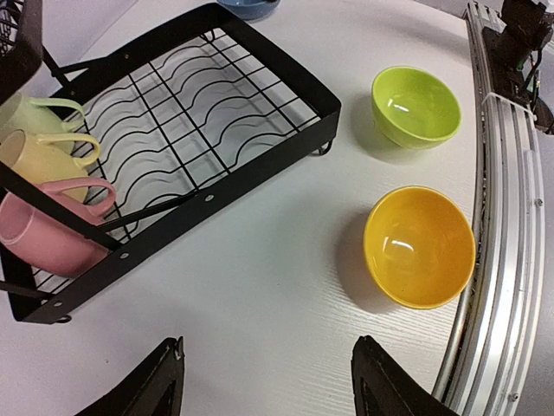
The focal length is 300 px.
What's the camera's distance to pixel (48, 321)? 0.245 metres.
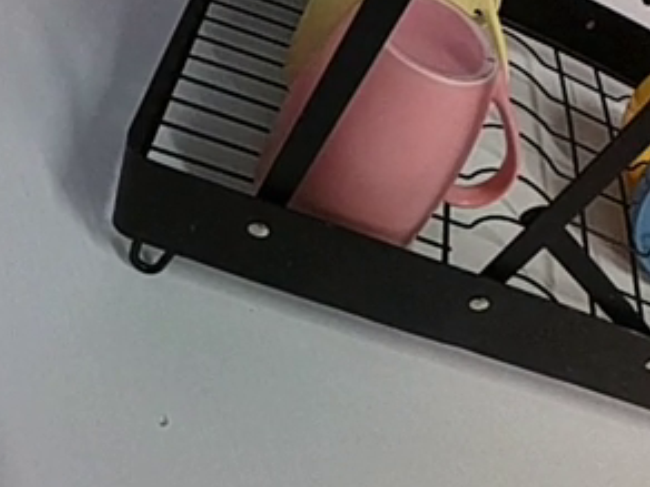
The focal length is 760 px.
What's the camera's distance to pixel (54, 216)? 0.323 metres.
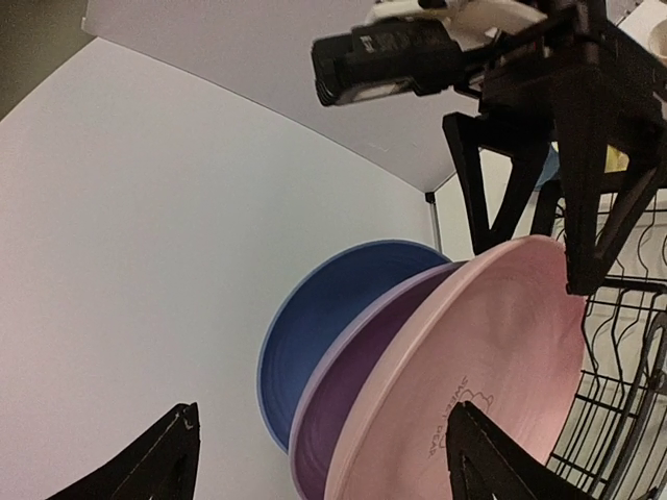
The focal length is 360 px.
What's the camera's distance to pixel (274, 64)? 0.679 metres.
